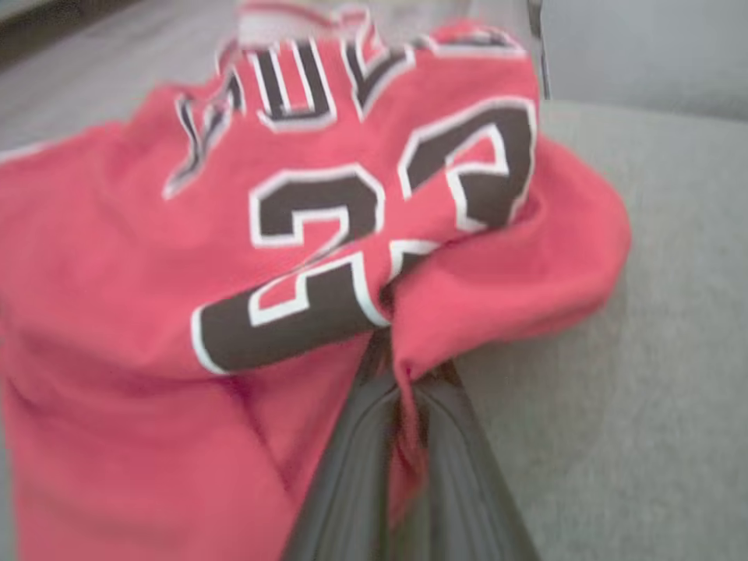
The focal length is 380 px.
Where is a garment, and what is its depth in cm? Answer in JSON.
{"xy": [326, 197], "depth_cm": 11.7}
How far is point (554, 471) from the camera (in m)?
0.108
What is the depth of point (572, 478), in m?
0.106
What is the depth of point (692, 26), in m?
0.449
